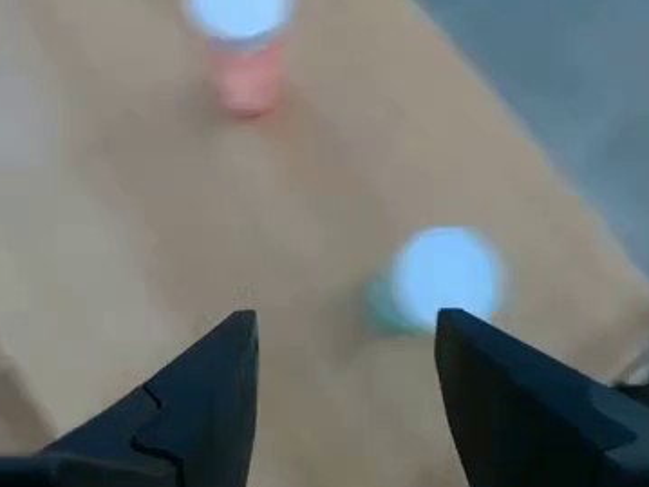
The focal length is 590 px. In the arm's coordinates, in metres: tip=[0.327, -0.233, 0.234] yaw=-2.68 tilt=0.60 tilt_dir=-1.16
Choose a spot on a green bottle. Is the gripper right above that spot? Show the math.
Green bottle: at (436, 283)
Going straight down, the gripper lands at: (322, 352)
Offset right in the picture ≈ 0.024 m
Offset up in the picture ≈ 0.015 m
Picture right, in the arm's axes = (cos(yaw), sin(yaw)) = (cos(-2.68), sin(-2.68)) = (-0.895, -0.445)
Picture up, in the arm's axes = (-sin(yaw), cos(yaw)) = (0.445, -0.895)
Move = offset right × picture right + offset up × picture up = 0.024 × (-0.895, -0.445) + 0.015 × (0.445, -0.895) = (-0.015, -0.024) m
Goal = tip + move = (0.327, -0.233) + (-0.015, -0.024) = (0.312, -0.257) m
Length of the move = √((-0.015)² + (-0.024)²) = 0.028 m
Lined up (within 0.02 m)? 0.028 ≥ 0.02, so no
